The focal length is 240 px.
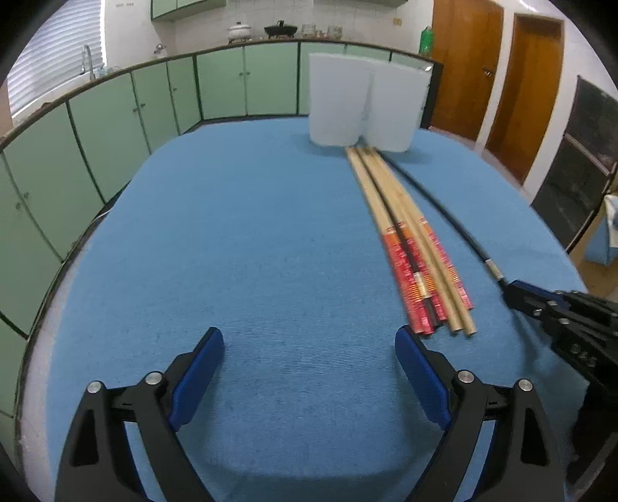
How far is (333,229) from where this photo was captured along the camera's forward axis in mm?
177

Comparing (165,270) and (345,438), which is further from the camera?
(165,270)

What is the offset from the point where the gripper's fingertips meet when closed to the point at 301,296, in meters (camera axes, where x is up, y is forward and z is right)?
(0.015, 0.009, -0.004)

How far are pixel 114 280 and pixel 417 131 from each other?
1.637 ft

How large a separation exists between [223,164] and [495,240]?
302mm

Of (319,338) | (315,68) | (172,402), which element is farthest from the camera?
(315,68)

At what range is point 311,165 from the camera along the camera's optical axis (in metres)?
0.24

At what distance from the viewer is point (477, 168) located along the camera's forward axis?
0.29 metres

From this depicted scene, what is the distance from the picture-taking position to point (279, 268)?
0.15 meters

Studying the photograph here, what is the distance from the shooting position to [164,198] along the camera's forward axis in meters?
0.20

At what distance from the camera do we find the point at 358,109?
0.24m

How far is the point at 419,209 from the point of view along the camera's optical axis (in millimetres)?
201

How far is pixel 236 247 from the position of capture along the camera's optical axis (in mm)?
162

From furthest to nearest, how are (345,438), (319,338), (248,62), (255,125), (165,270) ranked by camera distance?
(248,62)
(255,125)
(165,270)
(319,338)
(345,438)

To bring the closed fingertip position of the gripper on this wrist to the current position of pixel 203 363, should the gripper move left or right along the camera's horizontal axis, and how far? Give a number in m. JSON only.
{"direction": "left", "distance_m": 0.044}

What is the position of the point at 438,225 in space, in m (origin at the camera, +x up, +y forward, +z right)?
(0.033, 0.188, 0.116)

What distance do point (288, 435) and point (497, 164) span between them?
2747 millimetres

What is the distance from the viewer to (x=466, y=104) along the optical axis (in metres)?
1.75

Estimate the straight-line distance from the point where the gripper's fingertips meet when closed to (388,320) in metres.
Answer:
0.05

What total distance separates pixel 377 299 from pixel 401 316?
0.061 ft

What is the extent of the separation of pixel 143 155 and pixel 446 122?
2.90m

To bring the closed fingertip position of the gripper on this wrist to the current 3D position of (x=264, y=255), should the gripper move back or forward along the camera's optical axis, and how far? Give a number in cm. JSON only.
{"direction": "forward", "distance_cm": 2.8}

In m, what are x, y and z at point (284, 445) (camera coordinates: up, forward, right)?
(-0.085, 0.087, -0.011)

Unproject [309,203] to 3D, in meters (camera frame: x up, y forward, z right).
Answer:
(0.050, 0.196, 0.001)

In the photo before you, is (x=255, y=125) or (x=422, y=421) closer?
(x=422, y=421)

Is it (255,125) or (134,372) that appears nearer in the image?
(134,372)

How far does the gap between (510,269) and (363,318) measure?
0.517 feet
